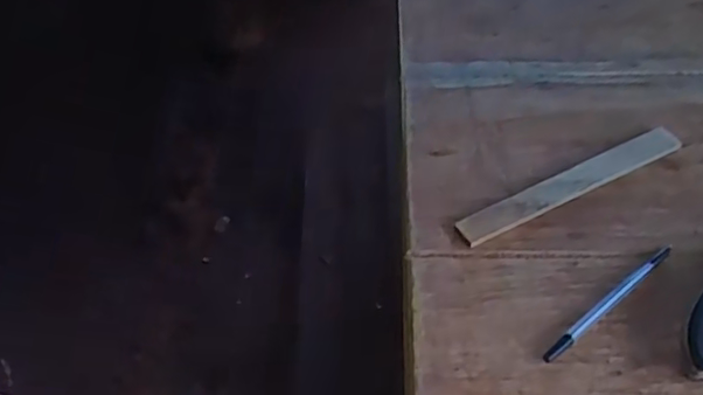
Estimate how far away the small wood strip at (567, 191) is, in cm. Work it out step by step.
Edges: (462, 236), (674, 134)
Real span ≈ 18.7 cm
Span in the image = √((674 - 462)² + (236 - 134)²) = 235 px
Focal length ≈ 720 px
Distance = focal length · real span / span in the image = 720 · 18.7 / 235 = 57.3 cm
